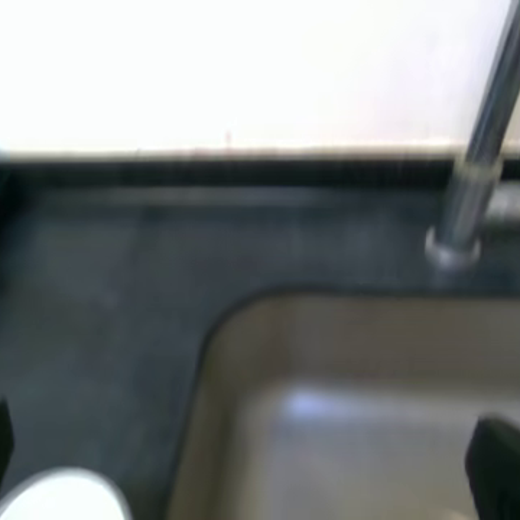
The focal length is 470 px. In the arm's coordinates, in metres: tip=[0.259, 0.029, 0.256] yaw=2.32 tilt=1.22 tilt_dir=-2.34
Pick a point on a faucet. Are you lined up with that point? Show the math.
Faucet: at (451, 246)
Spot straight below the gripper: below the picture
Gap right in the picture ≈ 0.157 m
Gap up in the picture ≈ 0.261 m
Picture right, in the arm's axes = (cos(yaw), sin(yaw)) = (cos(2.32), sin(2.32)) = (-0.681, 0.732)
Picture up, in the arm's axes = (-sin(yaw), cos(yaw)) = (-0.732, -0.681)
Move = gap right × picture right + gap up × picture up = 0.157 × (-0.681, 0.732) + 0.261 × (-0.732, -0.681) = (-0.298, -0.063) m
New position = tip + move = (0.259, 0.029) + (-0.298, -0.063) = (-0.039, -0.034) m
Distance to move = √((-0.298)² + (-0.063)²) = 0.305 m
Lined up (within 0.02 m)? 0.305 ≥ 0.02, so no
